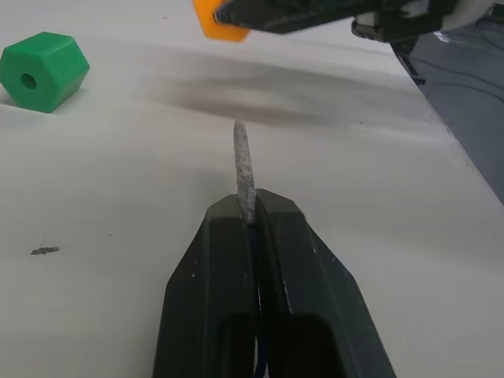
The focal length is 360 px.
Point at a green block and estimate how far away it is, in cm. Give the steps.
Position in the image: (43, 69)
Endpoints: (10, 93), (76, 43)
Span in pixels = √((76 - 10)² + (93 - 43)²) = 83 px
True span ≈ 3.9 cm
Depth = focal length · true span / span in pixels = 360 · 3.9 / 83 = 16.9 cm
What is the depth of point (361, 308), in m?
0.061
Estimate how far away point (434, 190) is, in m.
0.157
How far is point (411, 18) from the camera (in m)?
0.157
